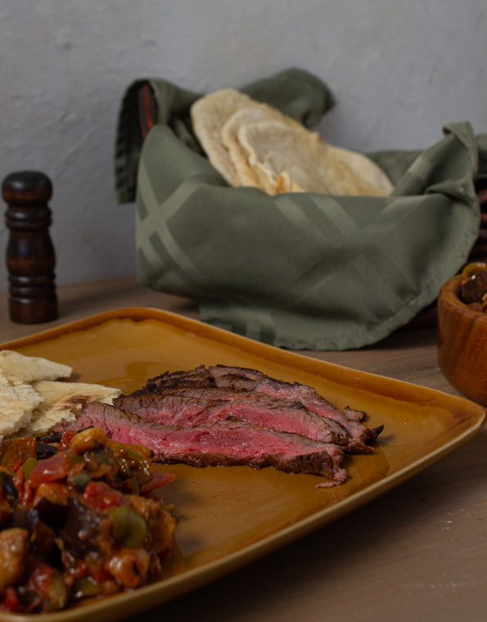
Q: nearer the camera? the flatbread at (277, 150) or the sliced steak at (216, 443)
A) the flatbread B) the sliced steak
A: B)
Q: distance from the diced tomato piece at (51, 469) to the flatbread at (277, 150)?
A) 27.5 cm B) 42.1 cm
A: B)
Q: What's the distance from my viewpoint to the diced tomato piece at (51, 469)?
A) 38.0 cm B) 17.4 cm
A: A)
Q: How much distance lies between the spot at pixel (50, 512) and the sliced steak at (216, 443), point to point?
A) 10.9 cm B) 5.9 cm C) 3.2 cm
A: A)
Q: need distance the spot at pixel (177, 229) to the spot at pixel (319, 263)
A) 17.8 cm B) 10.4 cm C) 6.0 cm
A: B)
